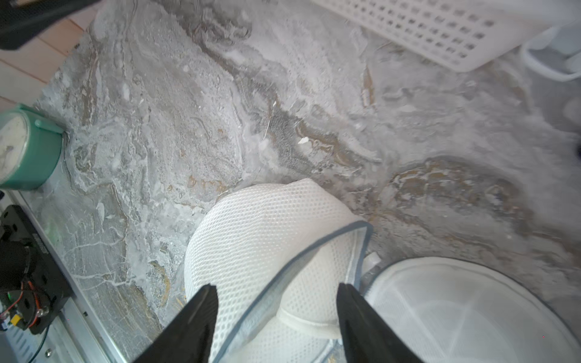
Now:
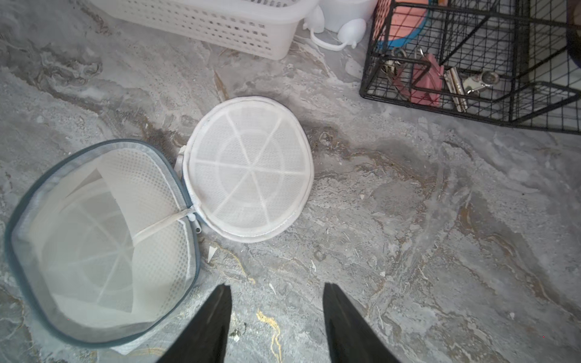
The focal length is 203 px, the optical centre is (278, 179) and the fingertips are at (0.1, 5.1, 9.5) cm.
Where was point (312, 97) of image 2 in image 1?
[493, 133]
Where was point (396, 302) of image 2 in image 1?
out of view
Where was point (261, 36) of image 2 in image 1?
[470, 36]
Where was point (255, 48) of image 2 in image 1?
[440, 50]
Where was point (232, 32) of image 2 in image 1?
[424, 24]
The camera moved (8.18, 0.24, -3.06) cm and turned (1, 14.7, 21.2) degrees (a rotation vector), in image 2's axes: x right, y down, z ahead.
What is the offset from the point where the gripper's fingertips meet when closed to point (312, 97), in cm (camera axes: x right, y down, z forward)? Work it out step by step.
In image 1: (493, 133)
Lens distortion: small
Without the rotation = (493, 133) rotated by (-1, -14.7, -21.2) degrees = (382, 92)
Parallax in x = 382 - 312 = 70 px
Pixels from centre = 382 - 278 = 104 px
Depth = (focal length * move right - pixels from centre * move ahead) / parallax = (203 * 8.18 - 104 * (-3.06)) / 70 = (1660.54 - (-318.24)) / 70 = 1978.78 / 70 = 28.3 cm
Right of the camera ≈ 4.7 cm
Down from the camera ≈ -10.6 cm
Offset = (right, down, depth) - fingertips = (4.7, -10.6, 28.3) - (0.1, 5.1, 9.5) = (4.6, -15.7, 18.8) cm
Between the fingers? no
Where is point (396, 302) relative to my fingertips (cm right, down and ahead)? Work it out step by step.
In image 1: out of view, so can't triangulate
Depth ≈ 23.4 cm
Right of the camera ≈ 13.6 cm
Down from the camera ≈ 13.3 cm
Offset = (right, down, depth) - fingertips = (13.6, 13.3, 23.4) - (0.1, 5.1, 9.5) = (13.5, 8.2, 13.9) cm
Between the fingers? no
